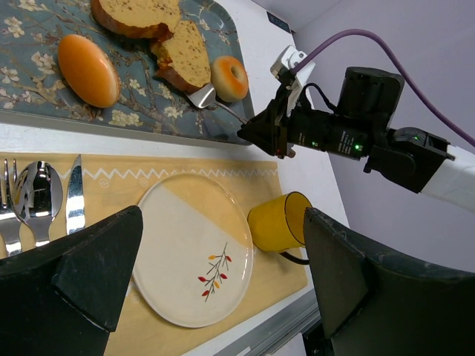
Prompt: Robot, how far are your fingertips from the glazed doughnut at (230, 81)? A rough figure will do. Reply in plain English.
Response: Approximately 40 cm.

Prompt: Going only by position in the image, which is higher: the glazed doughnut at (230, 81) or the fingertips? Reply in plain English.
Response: The glazed doughnut at (230, 81) is higher in the image.

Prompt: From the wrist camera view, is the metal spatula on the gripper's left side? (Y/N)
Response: Y

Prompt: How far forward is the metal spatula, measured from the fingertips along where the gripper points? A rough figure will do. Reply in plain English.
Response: About 32 cm.

